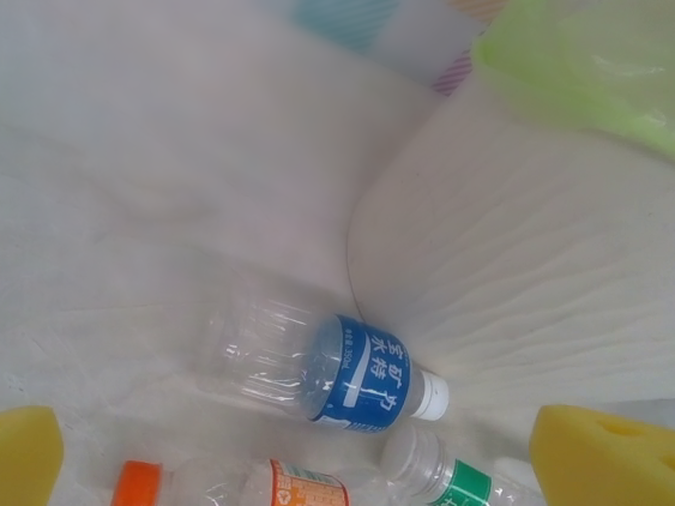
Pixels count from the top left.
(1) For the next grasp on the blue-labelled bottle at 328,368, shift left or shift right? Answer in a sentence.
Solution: The lateral correction needed for the blue-labelled bottle at 328,368 is to the right.
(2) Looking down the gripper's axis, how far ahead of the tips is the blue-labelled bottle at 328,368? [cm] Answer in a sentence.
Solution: In the pointing direction, the distance still to close between the jaws and the blue-labelled bottle at 328,368 is 14.4 cm.
